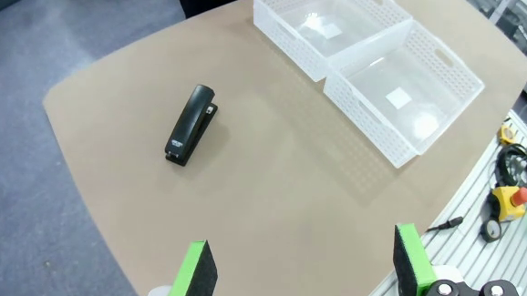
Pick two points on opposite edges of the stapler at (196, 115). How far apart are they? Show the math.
True size ≈ 12.0 cm
Edge pixels: (172, 161), (211, 89)
Size in the image = √((211 − 172)² + (161 − 89)²) = 82 px
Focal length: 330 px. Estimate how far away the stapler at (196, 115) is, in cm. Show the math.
Depth = focal length × true size ÷ size in the image = 330 × 12.0 ÷ 82 = 48.3 cm
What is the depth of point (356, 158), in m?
0.53
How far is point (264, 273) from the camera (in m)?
0.42
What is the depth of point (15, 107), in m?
1.47
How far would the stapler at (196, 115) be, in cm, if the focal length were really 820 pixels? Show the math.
Depth = focal length × true size ÷ size in the image = 820 × 12.0 ÷ 82 = 120.0 cm
